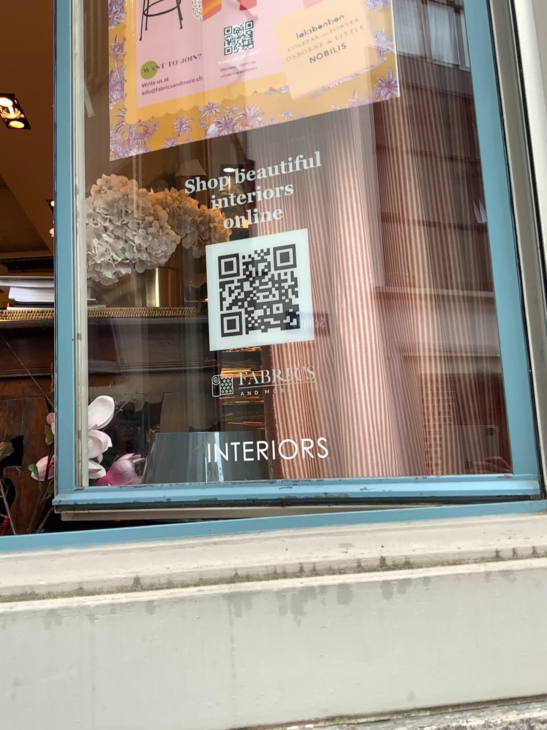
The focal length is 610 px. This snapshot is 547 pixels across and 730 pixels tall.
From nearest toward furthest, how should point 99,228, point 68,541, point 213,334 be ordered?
point 68,541 → point 213,334 → point 99,228

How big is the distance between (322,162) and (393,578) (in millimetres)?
868

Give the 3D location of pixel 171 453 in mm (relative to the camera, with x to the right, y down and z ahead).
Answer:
(-199, 189, 1193)

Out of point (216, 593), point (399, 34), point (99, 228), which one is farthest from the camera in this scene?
point (99, 228)

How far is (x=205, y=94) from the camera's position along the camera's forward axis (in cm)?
122

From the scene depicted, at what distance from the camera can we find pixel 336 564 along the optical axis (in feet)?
2.29

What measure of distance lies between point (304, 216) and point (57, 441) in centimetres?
68

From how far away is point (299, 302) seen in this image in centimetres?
110

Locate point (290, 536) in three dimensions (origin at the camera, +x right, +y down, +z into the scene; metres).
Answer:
(0.02, 0.23, 0.77)

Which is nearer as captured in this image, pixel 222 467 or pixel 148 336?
pixel 222 467

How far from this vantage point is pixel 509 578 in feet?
2.28

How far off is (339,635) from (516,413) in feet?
1.47

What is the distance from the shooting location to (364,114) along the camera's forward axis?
1288mm

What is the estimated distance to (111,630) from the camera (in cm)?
63

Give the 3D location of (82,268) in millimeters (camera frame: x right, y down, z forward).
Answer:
(-399, -187, 1279)

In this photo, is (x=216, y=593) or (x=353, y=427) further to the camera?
(x=353, y=427)

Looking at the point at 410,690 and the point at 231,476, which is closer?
the point at 410,690

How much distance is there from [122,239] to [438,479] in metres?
0.92

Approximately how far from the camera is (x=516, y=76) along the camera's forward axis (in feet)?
3.19

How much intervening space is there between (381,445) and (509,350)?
316 millimetres

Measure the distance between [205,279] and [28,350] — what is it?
540 millimetres

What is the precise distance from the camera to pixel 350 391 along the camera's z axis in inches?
46.2

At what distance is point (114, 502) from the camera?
3.76 feet
